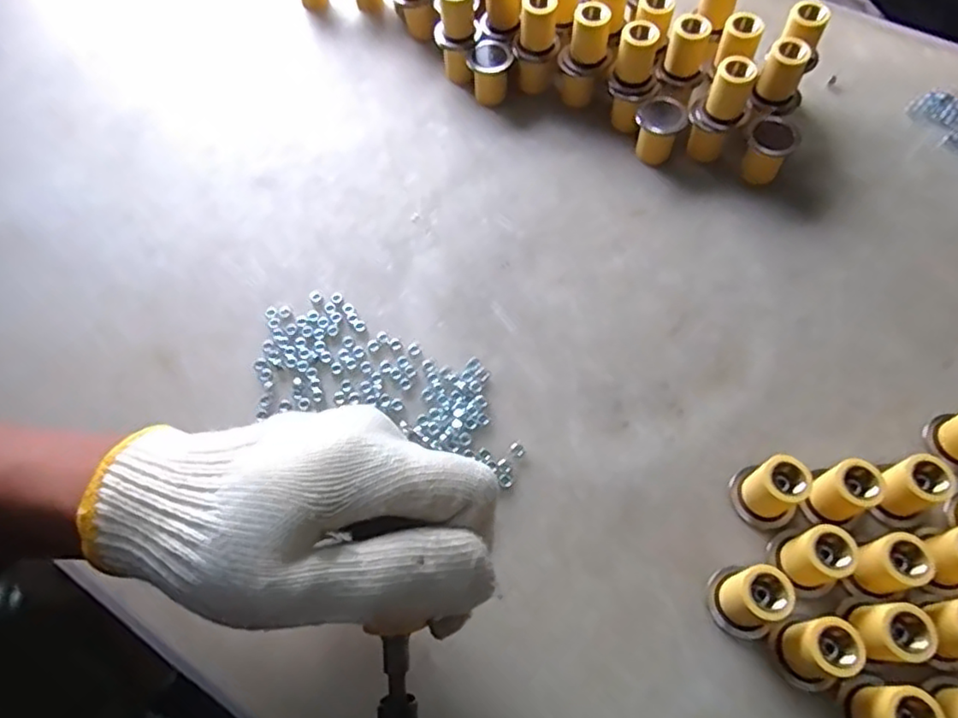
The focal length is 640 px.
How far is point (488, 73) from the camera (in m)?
0.42
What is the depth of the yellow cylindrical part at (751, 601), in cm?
27.6
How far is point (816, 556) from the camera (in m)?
0.28
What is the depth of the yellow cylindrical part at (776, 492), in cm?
29.8
